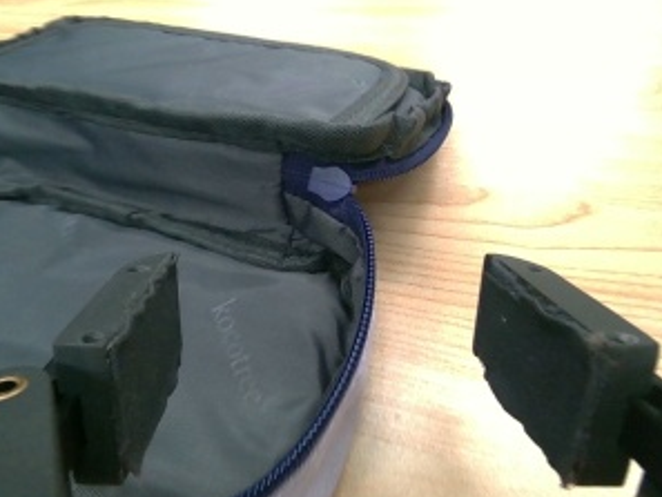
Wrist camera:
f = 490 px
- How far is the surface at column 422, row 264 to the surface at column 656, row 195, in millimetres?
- 84 millimetres
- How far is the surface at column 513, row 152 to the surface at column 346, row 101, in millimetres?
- 73 millimetres
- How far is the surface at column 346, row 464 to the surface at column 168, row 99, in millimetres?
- 125 millimetres
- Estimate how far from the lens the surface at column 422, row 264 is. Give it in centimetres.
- 16.8 centimetres
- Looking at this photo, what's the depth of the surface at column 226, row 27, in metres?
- 0.256 metres
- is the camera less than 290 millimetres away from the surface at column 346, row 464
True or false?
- True
